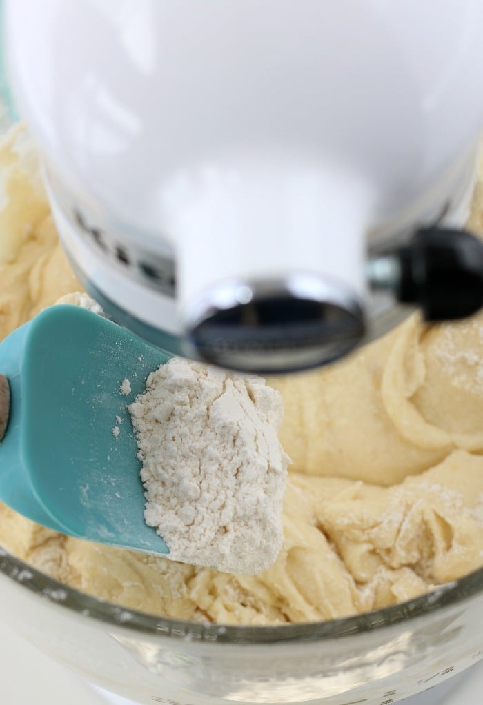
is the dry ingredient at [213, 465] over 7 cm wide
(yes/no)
no
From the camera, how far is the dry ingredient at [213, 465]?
~35.3 cm
